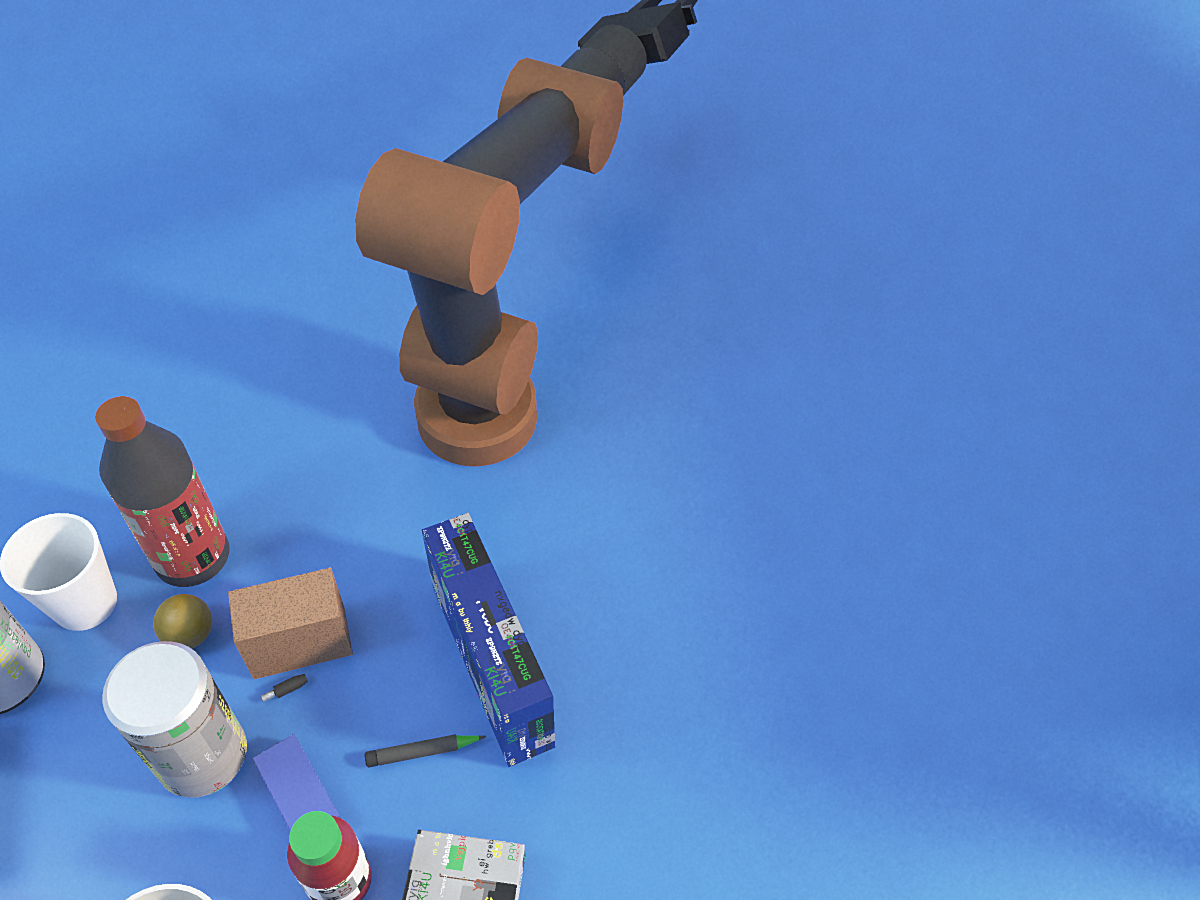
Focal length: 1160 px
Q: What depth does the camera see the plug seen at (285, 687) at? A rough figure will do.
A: 871 mm.
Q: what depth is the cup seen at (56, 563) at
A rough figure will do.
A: 908 mm.
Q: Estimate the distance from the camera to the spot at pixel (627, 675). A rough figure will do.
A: 892 mm.
